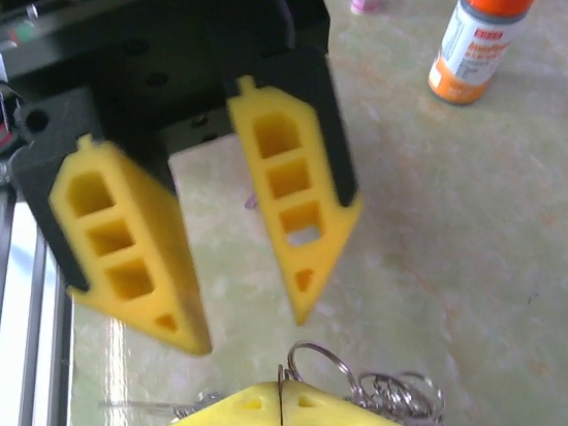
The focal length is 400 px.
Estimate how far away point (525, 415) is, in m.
0.26
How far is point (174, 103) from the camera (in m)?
0.13
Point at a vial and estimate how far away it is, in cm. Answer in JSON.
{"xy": [484, 24], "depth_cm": 30.5}
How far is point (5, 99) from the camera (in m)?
0.34
